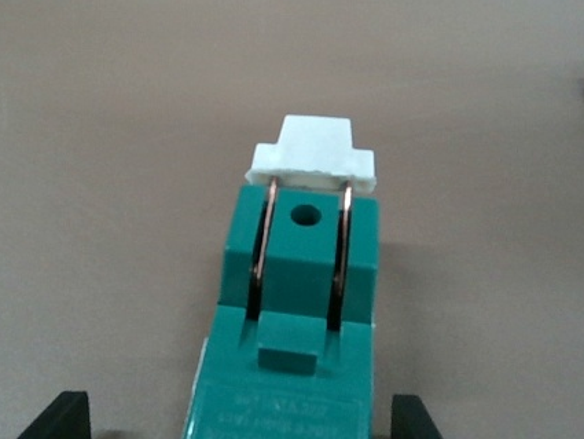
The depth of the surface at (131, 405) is 15.8 cm.
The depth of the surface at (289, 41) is 33.1 cm.
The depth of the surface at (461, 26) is 35.7 cm.
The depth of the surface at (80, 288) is 18.9 cm.
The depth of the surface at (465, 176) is 24.5 cm.
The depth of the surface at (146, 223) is 21.3 cm.
